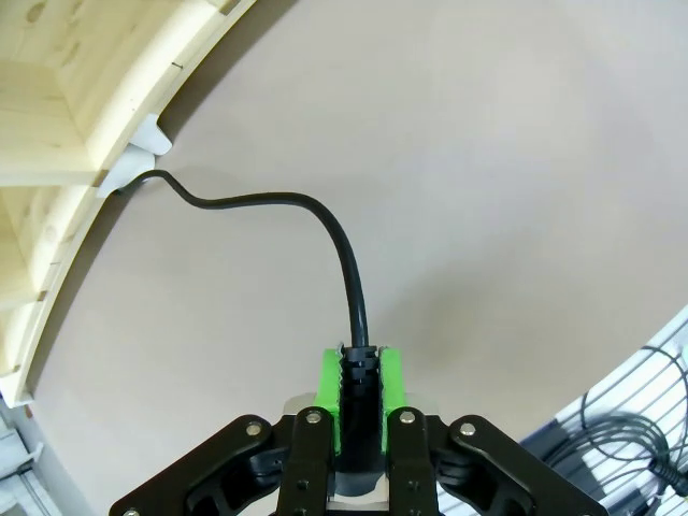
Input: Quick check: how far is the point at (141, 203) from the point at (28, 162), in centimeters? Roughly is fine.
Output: It comes to 14 cm.
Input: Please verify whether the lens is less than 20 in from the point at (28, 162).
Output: Yes.
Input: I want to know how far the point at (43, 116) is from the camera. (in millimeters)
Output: The point at (43, 116) sits about 263 mm away.
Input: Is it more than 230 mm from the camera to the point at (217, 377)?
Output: Yes.
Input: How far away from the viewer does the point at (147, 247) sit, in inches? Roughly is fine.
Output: I'd estimate 14 in.
